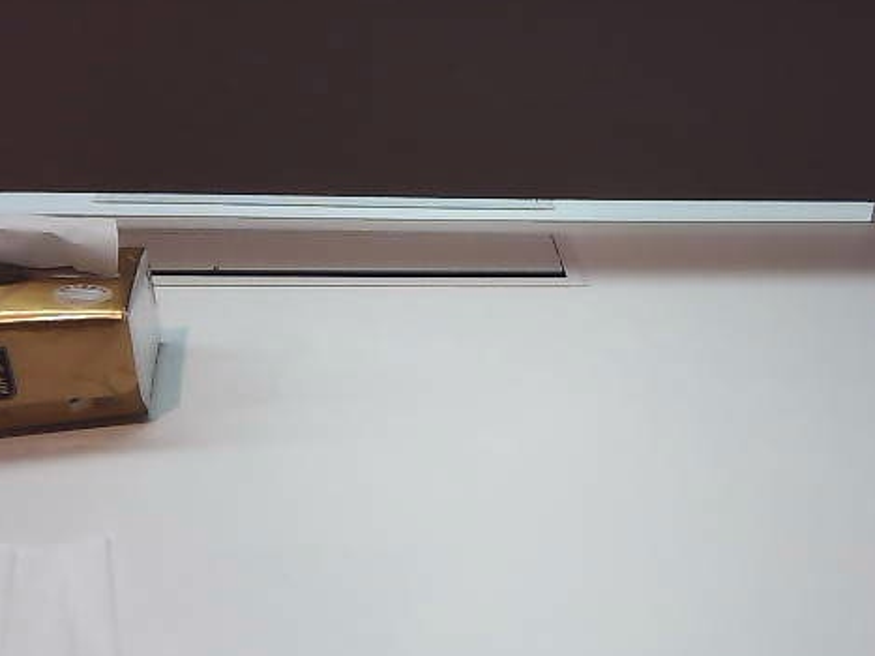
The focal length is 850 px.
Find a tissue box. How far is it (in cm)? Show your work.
Pixel: (44, 347)
Endpoints: (36, 270), (53, 427)
Apparent size = sqrt((53 - 36)**2 + (427 - 270)**2) = 158 px
Real size ~ 7.6 cm
Depth = focal length * real size / apparent size = 850 * 7.6 / 158 = 40.9 cm
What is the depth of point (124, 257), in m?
0.448
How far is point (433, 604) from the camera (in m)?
0.324
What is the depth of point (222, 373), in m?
0.475
